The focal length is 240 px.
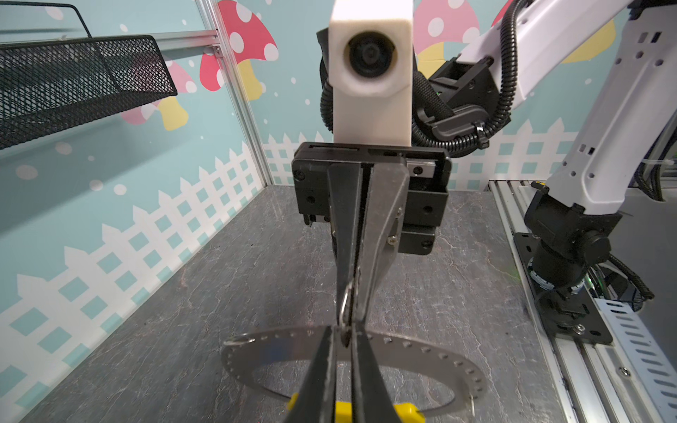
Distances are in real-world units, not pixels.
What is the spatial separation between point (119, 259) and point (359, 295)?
2.005 feet

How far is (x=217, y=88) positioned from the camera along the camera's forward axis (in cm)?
68.5

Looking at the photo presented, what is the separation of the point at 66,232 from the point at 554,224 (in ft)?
2.551

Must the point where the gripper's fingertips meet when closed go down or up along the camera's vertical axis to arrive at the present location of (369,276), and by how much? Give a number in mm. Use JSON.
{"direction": "up", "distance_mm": 21}

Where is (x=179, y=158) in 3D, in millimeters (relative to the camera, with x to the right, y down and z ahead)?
(-412, -109, 594)

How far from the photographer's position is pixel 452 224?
53.8cm

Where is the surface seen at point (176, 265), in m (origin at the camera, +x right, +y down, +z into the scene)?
(-0.421, 0.144, 0.597)

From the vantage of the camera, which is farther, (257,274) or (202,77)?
(202,77)

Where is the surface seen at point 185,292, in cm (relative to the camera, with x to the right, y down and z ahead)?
(-33.0, 17.4, 49.6)

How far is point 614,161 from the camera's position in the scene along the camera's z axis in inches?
10.34

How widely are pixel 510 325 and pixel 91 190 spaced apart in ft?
2.455

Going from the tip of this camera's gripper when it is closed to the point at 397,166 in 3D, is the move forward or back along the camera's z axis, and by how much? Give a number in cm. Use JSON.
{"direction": "forward", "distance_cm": 4.1}

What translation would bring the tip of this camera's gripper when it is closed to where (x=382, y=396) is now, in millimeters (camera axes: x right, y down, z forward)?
(11, -4, -32)

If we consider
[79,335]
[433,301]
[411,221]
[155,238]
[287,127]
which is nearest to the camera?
[411,221]

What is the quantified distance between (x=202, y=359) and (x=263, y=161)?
602mm

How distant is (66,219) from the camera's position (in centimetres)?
41.4

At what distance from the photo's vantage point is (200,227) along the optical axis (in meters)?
0.654

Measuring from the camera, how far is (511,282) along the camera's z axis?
399 mm

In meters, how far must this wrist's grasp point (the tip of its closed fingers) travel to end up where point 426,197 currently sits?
0.100

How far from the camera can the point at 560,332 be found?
0.320 meters

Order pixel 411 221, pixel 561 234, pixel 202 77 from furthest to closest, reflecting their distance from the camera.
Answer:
1. pixel 202 77
2. pixel 561 234
3. pixel 411 221

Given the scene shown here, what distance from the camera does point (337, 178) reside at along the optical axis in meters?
0.135

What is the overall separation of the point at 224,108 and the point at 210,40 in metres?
0.159

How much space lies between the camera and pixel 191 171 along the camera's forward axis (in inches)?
24.60

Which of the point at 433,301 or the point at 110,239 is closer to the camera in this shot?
the point at 433,301

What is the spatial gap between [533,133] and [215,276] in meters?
0.805

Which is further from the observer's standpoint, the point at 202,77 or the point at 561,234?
the point at 202,77
